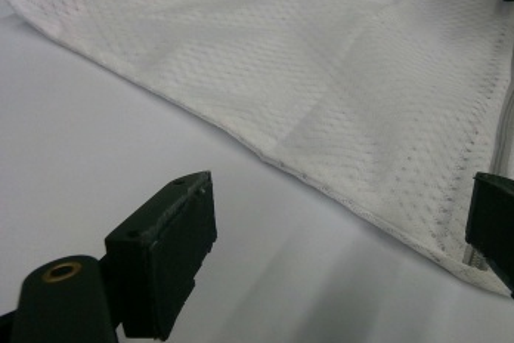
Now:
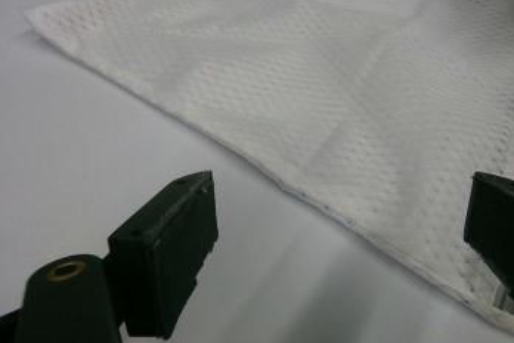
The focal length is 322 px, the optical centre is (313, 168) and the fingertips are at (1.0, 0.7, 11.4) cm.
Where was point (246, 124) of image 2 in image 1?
[227, 101]
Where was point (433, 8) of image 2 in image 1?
out of view
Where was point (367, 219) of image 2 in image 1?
[343, 185]
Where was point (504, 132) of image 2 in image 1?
[475, 106]
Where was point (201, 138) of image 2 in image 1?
[183, 114]
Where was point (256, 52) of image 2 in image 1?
[238, 36]
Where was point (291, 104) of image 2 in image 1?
[272, 83]
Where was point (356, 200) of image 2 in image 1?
[333, 168]
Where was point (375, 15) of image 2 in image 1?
[354, 2]
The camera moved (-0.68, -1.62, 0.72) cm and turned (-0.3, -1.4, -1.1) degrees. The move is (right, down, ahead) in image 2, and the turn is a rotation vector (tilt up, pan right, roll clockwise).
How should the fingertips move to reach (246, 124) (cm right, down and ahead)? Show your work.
Same point in image 1: (227, 101)
Lens distortion: small
With the camera's turn undone = (227, 101) rotated by (0.3, 1.4, 1.1) degrees = (237, 98)
Disparity in y = 98 − 124 = -26 px
Pixels from centre = 98 − 168 = -70 px
Depth = (focal length × move down − pixels from centre × move ahead) ÷ disparity = (322 × (-1.62) − (-70) × 0.72) ÷ (-26) = (-521.64 − (-50.4)) ÷ (-26) = -471.24 ÷ (-26) = 18.1 cm
Right of the camera = (x − centre x) × depth ÷ focal length = (246 − 313) × 18.1 ÷ 322 = -3.8 cm
Down from the camera = (y − centre y) × depth ÷ focal length = (124 − 168) × 18.1 ÷ 322 = -2.5 cm
Offset = (right, down, depth) − fingertips = (-3.8, -2.5, 18.1) − (1.0, 0.7, 11.4) = (-4.8, -3.2, 6.7) cm
Between the fingers? no
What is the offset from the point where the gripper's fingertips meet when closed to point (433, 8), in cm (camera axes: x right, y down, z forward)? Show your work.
Same point in image 1: out of view, so can't triangulate
Depth ≈ 28.2 cm
Right of the camera ≈ 10.6 cm
Down from the camera ≈ -14.2 cm
Offset = (right, down, depth) − fingertips = (10.6, -14.2, 28.2) − (1.0, 0.7, 11.4) = (9.6, -14.9, 16.8) cm
Between the fingers? no
